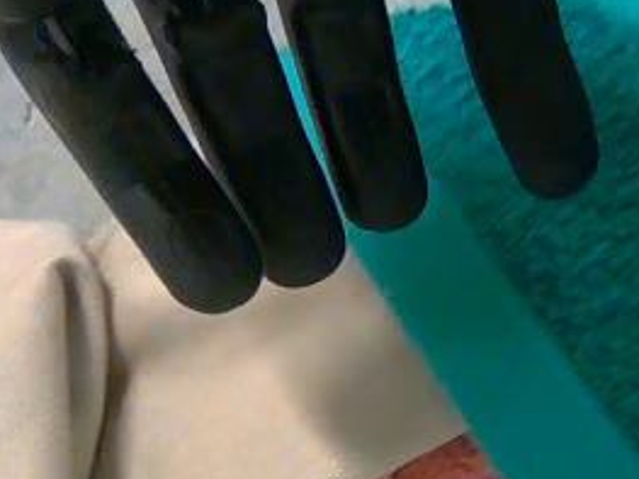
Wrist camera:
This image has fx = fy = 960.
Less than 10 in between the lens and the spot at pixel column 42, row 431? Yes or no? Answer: Yes.
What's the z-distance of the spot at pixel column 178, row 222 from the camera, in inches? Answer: 4.8 in.
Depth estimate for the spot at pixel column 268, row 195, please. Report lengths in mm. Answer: 131 mm.
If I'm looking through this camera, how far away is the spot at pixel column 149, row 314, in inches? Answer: 8.0 in.
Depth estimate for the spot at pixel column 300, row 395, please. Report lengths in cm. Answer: 17.5 cm.
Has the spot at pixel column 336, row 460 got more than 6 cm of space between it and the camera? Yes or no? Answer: Yes.
